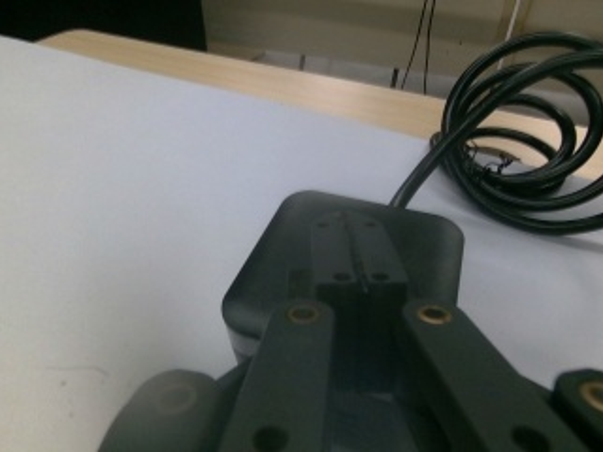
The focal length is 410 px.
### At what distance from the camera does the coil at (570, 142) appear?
8.4 in

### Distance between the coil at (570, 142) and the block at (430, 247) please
5.8 in

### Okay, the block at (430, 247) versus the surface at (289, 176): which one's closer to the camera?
the block at (430, 247)

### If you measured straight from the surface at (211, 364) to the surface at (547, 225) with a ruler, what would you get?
6.6 in

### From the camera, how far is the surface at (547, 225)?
7.7 in

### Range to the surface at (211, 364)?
6.2 in

